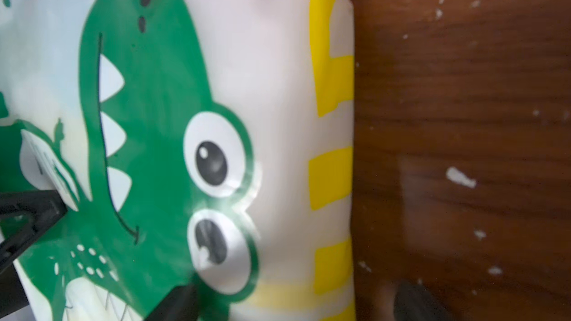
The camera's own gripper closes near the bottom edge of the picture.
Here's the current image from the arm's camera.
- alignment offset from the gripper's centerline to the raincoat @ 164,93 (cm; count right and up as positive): (-4, 6)
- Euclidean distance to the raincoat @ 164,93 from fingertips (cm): 7
